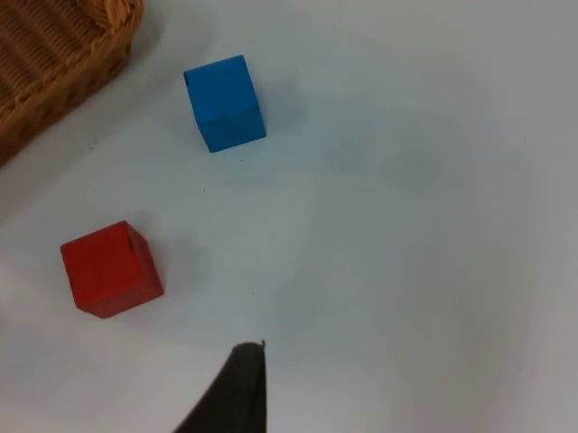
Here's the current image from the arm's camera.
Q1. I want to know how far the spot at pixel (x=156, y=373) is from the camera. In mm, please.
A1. Looks like 403mm.

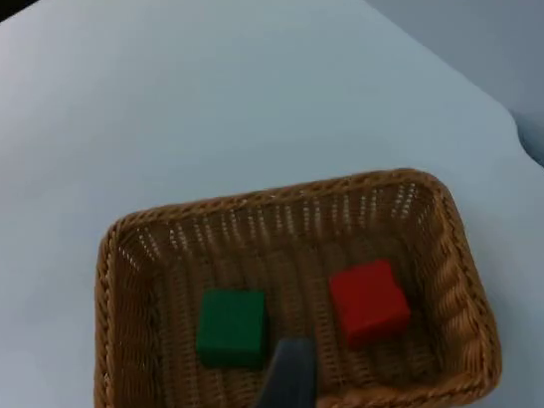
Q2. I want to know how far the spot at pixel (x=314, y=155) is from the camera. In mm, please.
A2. Looks like 600mm.

